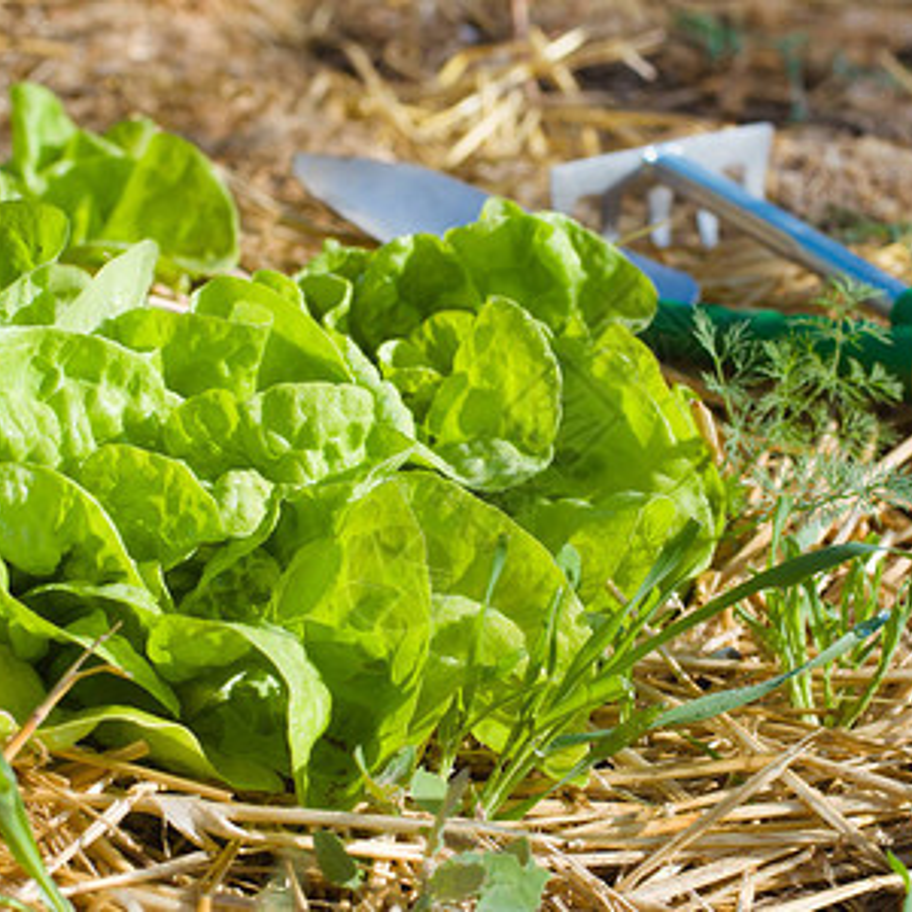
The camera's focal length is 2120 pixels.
Compare the depth of the green weed sprout at (813, 484) and the garden tool at (679, 296). Which is farther?
1. the green weed sprout
2. the garden tool
-> 2. the garden tool
